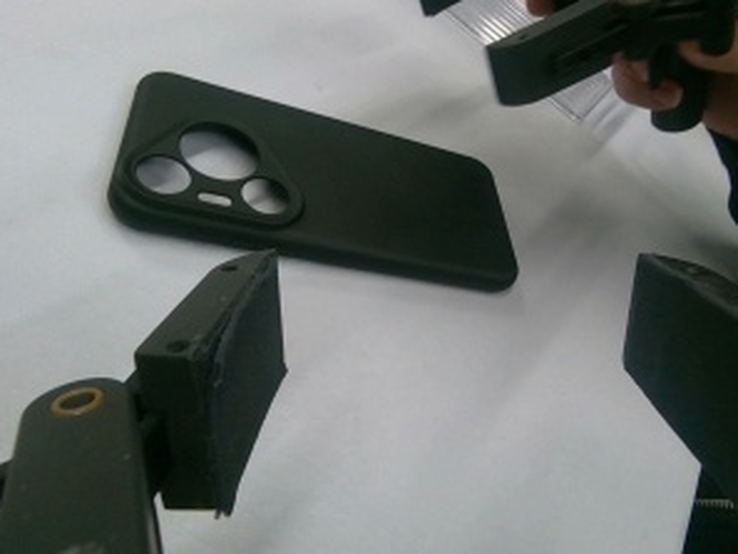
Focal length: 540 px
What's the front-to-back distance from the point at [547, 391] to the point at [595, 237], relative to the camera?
7.5 cm
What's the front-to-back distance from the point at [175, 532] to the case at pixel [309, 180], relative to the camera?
7.8 cm
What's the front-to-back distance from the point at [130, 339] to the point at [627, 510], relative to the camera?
3.1 cm
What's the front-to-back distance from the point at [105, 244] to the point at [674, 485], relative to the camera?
3.2 cm
